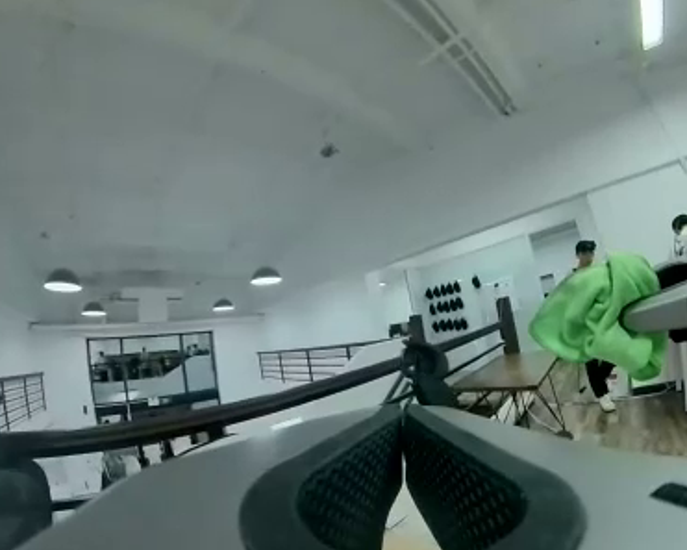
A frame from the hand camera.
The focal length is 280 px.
What depth does the camera see the spot at column 626, row 180 at in metres?
1.88

What depth does the camera see the spot at column 252, row 112 at in metres?
2.74

Can you tell how far the spot at column 254, row 106 is from the camera in metres?
2.67

How much distance separates the camera from the spot at column 187, row 102 in metres?
2.47

